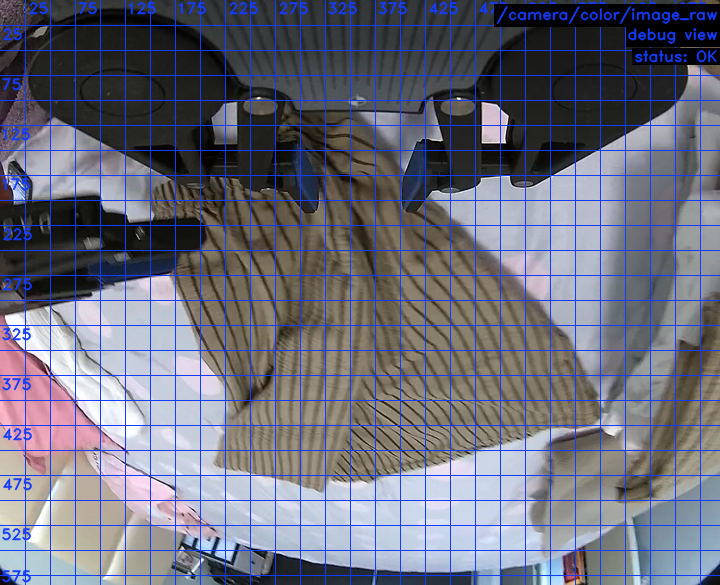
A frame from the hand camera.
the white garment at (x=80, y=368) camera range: 40 centimetres
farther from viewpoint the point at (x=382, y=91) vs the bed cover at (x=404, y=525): the bed cover at (x=404, y=525)
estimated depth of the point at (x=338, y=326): 23 centimetres
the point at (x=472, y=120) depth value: 6 centimetres
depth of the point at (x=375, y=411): 31 centimetres
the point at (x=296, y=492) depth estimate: 56 centimetres
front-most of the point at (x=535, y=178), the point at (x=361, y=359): the point at (x=535, y=178)
